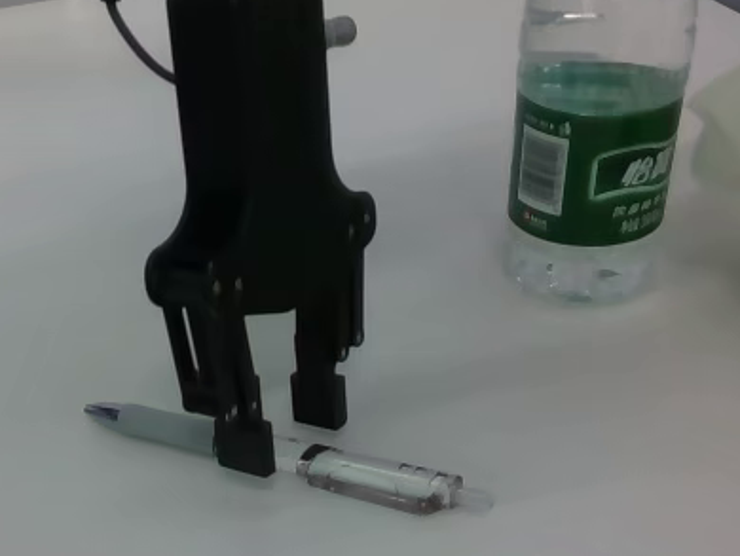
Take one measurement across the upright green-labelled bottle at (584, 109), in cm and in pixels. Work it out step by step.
Real span ~ 5.6 cm
Edges: (517, 101), (679, 122)
Apparent span = sqrt((679 - 517)**2 + (122 - 101)**2) = 163 px
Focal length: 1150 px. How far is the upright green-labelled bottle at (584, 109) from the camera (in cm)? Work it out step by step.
Distance from the camera = focal length * real span / apparent span = 1150 * 5.6 / 163 = 39.5 cm
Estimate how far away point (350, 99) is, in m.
0.637
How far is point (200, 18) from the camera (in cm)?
30.5
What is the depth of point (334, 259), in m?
0.344
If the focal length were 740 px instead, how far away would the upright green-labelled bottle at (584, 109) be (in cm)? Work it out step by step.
Distance from the camera = focal length * real span / apparent span = 740 * 5.6 / 163 = 25.4 cm
